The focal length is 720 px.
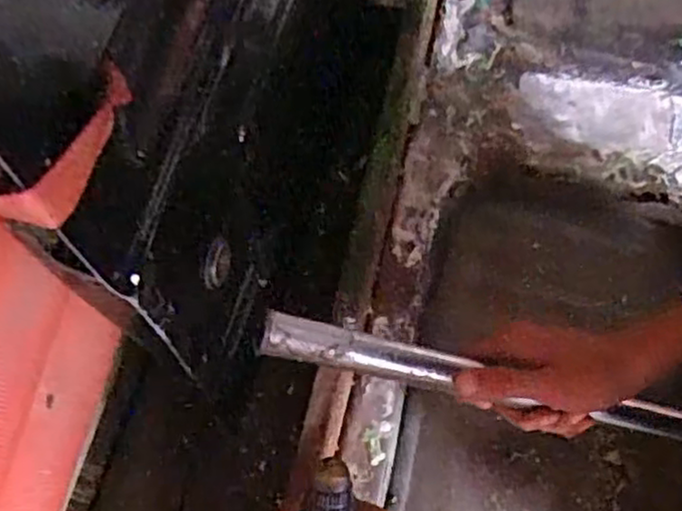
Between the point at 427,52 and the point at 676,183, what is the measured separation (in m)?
0.28

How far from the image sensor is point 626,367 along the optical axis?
1.420 feet

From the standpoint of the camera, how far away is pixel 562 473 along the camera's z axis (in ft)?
1.88

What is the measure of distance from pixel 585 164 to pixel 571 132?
39mm

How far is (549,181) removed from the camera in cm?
68.2

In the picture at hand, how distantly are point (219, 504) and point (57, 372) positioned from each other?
0.751 feet

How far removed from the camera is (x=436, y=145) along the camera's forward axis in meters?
0.71

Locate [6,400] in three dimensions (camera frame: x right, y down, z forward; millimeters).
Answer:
(-194, 89, 458)

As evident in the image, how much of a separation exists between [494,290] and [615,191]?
6.26 inches

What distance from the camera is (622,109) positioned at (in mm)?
713

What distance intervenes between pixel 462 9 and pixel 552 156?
19.3cm

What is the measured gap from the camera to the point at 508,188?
681mm

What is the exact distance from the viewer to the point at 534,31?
77.6cm

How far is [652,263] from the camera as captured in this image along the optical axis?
638 millimetres

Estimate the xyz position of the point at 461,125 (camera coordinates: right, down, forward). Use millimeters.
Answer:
(121, -124, 714)

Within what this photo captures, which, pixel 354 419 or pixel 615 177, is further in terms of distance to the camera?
pixel 615 177

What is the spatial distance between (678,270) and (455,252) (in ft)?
0.69

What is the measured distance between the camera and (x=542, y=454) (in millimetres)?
580

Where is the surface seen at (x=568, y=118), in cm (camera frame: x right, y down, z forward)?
(23.0, -13.5, 71.3)

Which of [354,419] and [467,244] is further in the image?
[467,244]
